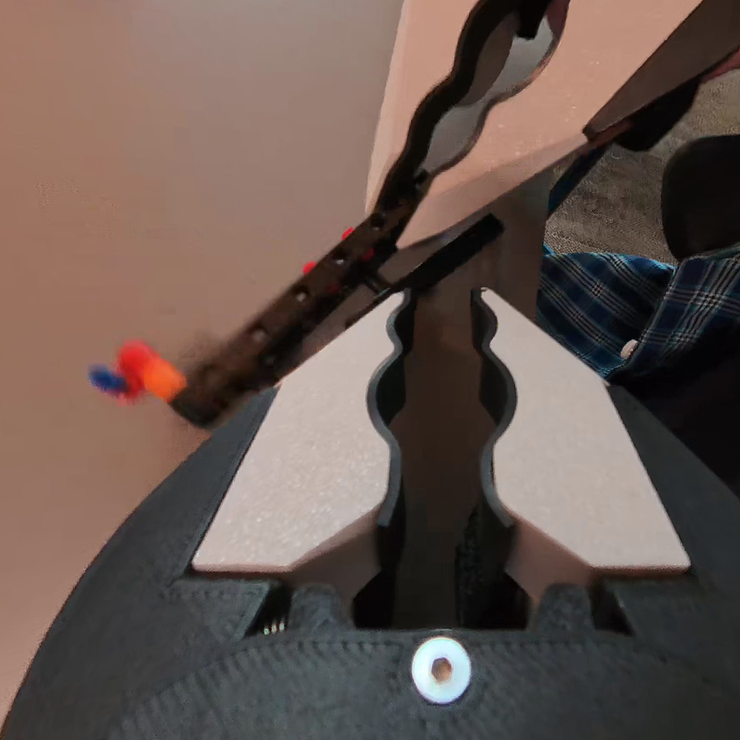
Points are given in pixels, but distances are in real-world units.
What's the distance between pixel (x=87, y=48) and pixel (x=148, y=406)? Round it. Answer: I get 13 cm.
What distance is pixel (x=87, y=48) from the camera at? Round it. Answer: Estimated at 17 cm.
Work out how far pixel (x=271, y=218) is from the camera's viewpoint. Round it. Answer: The depth is 17 cm.
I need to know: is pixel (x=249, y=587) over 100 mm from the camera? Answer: no
